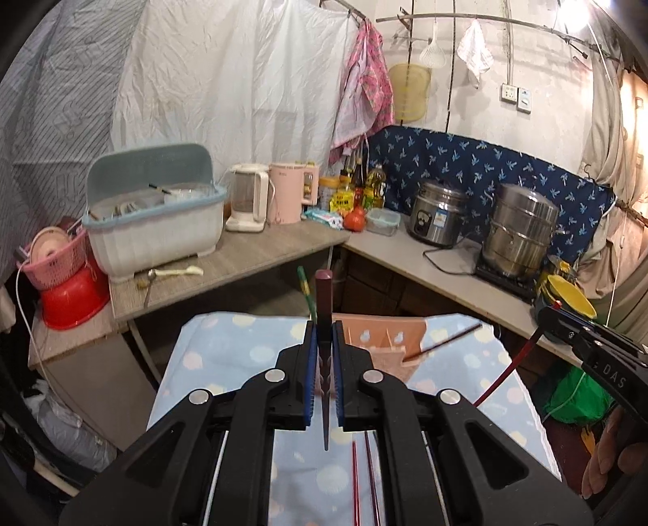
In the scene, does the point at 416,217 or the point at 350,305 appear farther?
the point at 350,305

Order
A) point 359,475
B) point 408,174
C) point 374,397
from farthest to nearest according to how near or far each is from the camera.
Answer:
point 408,174 → point 359,475 → point 374,397

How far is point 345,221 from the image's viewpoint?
1048mm

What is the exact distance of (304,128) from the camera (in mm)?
1059

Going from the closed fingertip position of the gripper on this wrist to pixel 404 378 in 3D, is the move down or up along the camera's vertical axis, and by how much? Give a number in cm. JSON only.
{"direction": "down", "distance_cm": 16.0}

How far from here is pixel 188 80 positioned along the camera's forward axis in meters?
0.557

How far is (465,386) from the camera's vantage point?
405mm

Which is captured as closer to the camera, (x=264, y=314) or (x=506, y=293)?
(x=506, y=293)

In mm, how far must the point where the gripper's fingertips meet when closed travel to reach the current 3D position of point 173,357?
445

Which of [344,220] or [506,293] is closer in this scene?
[506,293]

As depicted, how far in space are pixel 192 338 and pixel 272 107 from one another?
3.046 ft

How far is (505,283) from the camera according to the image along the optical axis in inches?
29.11

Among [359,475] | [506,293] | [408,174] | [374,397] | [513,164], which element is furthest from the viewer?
[408,174]

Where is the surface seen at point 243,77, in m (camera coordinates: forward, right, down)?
(0.686, -0.295, -0.673)

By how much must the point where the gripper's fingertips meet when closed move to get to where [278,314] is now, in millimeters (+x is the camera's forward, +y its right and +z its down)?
(880, -192, 178)

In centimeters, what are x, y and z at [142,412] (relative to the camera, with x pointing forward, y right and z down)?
(52.7, -58.0, 47.8)

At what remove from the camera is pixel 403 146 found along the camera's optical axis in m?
1.243

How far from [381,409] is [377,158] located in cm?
152.8

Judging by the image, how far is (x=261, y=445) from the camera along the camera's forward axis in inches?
1.78

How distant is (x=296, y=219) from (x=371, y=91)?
0.836m

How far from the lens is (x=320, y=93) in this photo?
101.3 cm

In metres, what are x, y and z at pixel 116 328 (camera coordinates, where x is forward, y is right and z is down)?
(0.441, -0.516, 0.163)

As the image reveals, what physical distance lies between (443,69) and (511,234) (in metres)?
1.045

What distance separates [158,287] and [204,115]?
593mm

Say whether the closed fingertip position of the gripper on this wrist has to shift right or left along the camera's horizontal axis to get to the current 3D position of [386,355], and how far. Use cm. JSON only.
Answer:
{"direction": "right", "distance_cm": 8.7}

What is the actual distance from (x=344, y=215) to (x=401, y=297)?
1.403ft

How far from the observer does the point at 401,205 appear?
1.420 m
